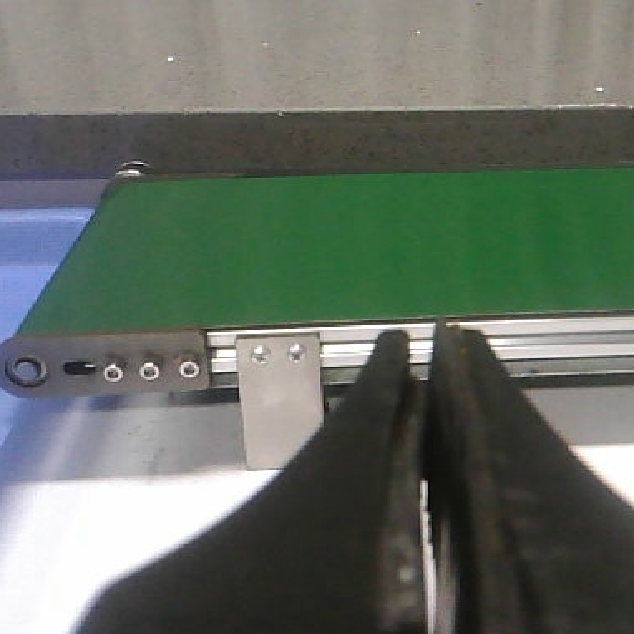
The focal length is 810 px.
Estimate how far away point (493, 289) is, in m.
0.355
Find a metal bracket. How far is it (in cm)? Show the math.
Position in the image: (279, 367)
Edge pixels: (240, 403), (323, 398)
Apparent size = sqrt((323 - 240)**2 + (403 - 398)**2) = 83 px
Actual size ~ 3.4 cm
Depth = focal length * actual size / apparent size = 810 * 3.4 / 83 = 33.2 cm
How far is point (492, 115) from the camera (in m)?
0.503
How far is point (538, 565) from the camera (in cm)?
6.4
